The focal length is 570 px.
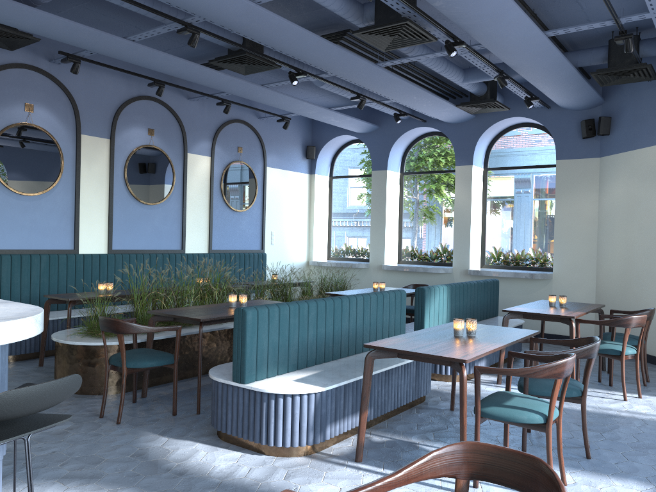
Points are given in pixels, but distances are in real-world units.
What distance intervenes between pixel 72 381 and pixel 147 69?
23.1ft

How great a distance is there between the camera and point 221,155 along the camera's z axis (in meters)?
9.23

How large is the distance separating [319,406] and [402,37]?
12.0 ft

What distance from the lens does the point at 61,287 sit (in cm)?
703

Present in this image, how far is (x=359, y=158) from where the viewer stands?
11.1 metres

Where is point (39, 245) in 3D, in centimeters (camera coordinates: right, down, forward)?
(-349, 0, 687)

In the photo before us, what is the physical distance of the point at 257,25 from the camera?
17.4ft

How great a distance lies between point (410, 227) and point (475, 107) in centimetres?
268

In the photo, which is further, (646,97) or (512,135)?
(512,135)

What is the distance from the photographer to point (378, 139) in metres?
10.2

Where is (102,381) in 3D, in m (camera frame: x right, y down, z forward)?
(-1.97, 1.18, 4.96)

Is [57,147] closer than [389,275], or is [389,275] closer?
[57,147]

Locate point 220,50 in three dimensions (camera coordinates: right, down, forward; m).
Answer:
(-1.44, -2.61, 7.60)

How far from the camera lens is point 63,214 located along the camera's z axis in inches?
280

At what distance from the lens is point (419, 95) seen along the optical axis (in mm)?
7738

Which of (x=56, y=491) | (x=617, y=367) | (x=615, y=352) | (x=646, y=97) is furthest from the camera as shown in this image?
(x=646, y=97)

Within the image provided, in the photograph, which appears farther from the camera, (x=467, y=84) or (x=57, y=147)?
(x=467, y=84)

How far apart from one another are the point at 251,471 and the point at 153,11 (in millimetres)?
4080

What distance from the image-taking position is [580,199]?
27.0ft

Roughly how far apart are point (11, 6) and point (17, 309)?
4.02m

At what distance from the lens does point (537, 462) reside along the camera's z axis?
5.48 feet

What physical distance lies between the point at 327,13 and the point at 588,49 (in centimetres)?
314

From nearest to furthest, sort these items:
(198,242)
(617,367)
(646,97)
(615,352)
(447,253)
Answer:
(615,352)
(617,367)
(646,97)
(198,242)
(447,253)
